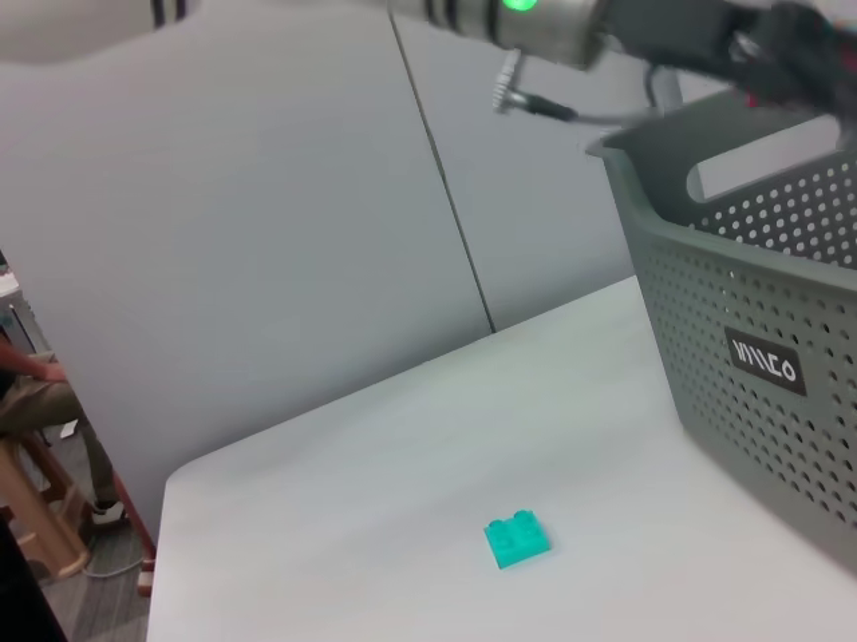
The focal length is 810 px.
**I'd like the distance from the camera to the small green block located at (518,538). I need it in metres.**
0.476 metres

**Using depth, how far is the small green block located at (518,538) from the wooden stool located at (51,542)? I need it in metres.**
2.383 metres

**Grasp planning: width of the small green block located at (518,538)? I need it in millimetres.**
31 millimetres

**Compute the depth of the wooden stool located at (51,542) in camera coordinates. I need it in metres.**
2.461 metres

